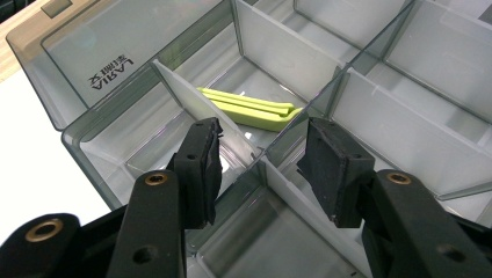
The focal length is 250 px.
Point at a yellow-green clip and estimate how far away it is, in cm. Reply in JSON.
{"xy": [267, 115], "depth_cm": 12.3}
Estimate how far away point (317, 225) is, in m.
0.105
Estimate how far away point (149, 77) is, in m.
0.110
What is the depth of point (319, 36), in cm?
15.6
